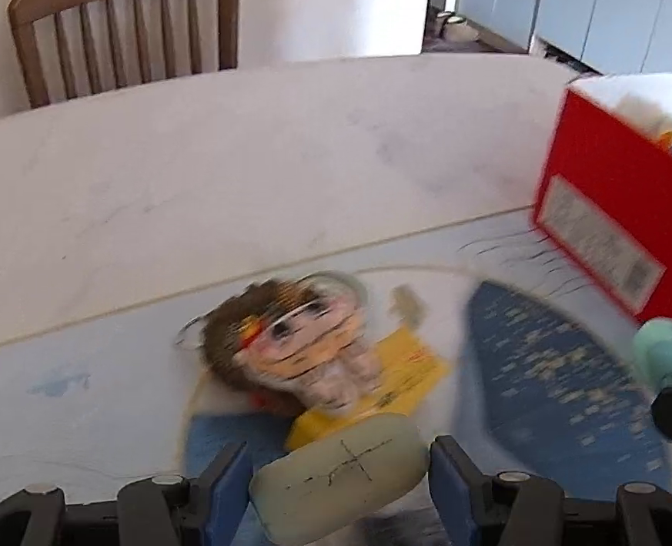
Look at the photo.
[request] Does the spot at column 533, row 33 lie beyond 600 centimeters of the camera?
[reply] no
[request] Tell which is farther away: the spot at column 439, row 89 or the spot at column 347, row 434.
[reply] The spot at column 439, row 89 lies farther out.
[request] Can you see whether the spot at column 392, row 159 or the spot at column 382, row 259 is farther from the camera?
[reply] The spot at column 392, row 159.
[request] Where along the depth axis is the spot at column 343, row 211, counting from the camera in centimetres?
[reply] I'd estimate 38.8 centimeters.
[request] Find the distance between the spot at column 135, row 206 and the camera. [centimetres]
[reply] The spot at column 135, row 206 sits about 38.2 centimeters away.
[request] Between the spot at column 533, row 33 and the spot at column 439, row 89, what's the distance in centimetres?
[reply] Straight line: 234.2 centimeters.
